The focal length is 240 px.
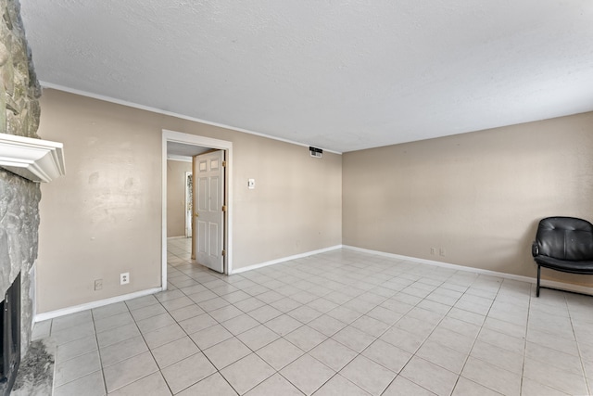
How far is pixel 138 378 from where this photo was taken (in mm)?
1672

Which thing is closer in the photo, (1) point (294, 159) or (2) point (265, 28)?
(2) point (265, 28)

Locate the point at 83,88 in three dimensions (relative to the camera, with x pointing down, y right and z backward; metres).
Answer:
(-1.17, -2.27, -2.54)

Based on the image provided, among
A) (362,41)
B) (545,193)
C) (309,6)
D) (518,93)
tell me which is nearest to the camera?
(309,6)

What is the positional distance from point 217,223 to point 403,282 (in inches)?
123

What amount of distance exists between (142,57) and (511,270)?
216 inches

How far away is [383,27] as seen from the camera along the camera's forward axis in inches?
63.4

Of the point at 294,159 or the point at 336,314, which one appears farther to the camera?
the point at 294,159

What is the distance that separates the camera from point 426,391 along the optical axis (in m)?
1.58

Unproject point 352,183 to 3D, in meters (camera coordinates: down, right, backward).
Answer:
(-0.36, 1.36, -5.80)

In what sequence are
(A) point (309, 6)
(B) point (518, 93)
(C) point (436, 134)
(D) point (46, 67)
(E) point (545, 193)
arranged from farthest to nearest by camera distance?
(C) point (436, 134)
(E) point (545, 193)
(B) point (518, 93)
(D) point (46, 67)
(A) point (309, 6)

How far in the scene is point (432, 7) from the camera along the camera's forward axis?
4.74ft

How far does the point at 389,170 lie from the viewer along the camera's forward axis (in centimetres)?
513

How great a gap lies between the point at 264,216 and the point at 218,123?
1774mm

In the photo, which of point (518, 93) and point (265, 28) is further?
point (518, 93)

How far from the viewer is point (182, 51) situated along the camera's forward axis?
6.21ft

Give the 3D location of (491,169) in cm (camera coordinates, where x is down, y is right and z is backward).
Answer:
(-47, 320, -392)

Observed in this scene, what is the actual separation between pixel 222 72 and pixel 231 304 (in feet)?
8.24

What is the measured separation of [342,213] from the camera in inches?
237

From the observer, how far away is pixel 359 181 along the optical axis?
18.6 feet

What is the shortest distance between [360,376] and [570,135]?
4272mm

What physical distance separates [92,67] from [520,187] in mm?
5598

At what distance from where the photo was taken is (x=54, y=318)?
2445 mm
